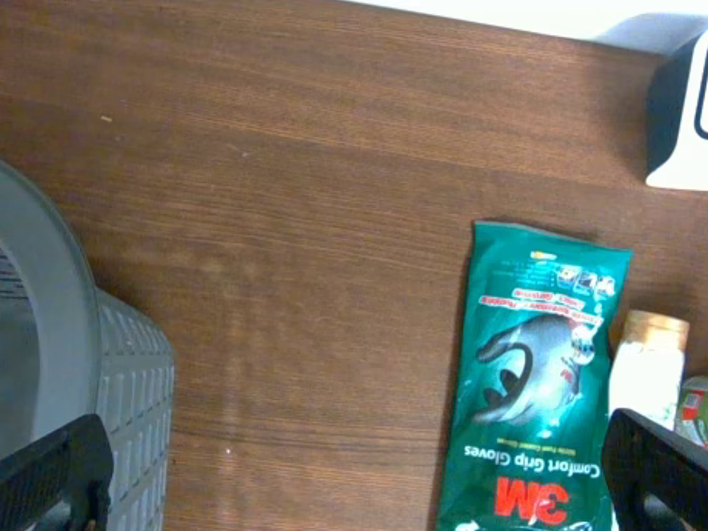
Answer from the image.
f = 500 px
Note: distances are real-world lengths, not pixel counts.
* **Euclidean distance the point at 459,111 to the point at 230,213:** 236 millimeters
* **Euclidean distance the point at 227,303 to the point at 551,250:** 287 millimeters
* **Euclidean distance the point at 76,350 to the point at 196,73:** 379 millimeters
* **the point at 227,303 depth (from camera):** 433 millimeters
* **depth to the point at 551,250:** 436 millimeters
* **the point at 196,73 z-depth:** 463 millimeters
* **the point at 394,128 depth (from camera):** 469 millimeters
